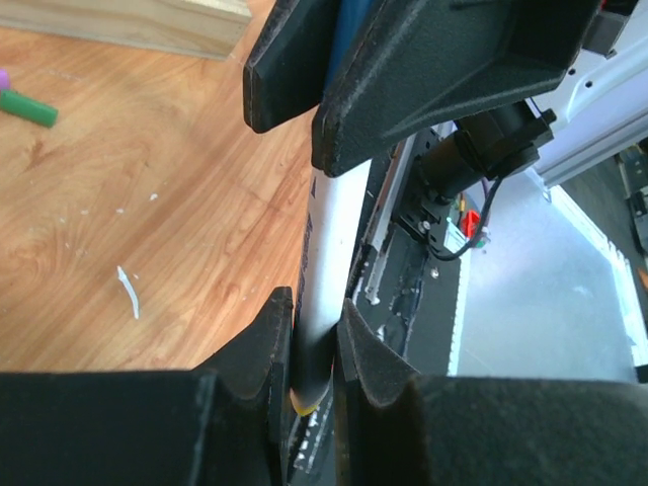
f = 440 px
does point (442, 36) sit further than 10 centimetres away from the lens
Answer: No.
